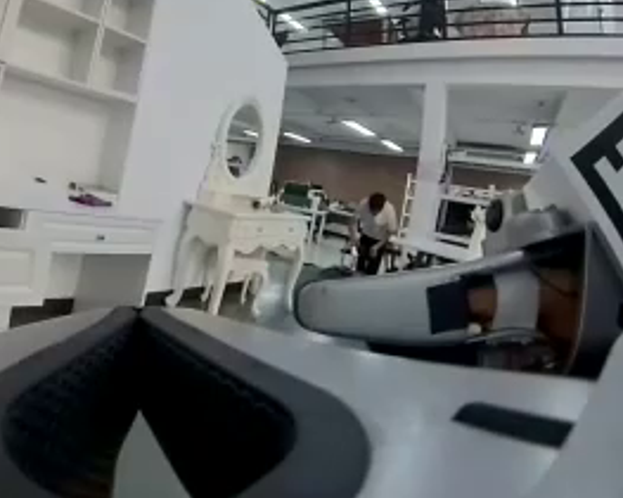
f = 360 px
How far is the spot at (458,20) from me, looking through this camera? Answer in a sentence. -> Its depth is about 4.22 m.
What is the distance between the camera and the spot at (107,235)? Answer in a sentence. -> It's roughly 1.19 m from the lens.
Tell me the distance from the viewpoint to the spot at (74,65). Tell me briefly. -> 1.26 m or so.
